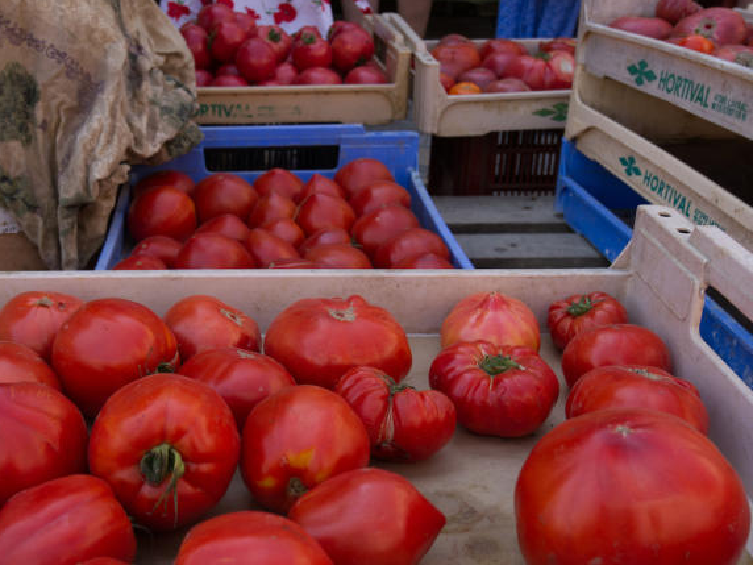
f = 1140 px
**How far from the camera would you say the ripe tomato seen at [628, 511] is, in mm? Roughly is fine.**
590

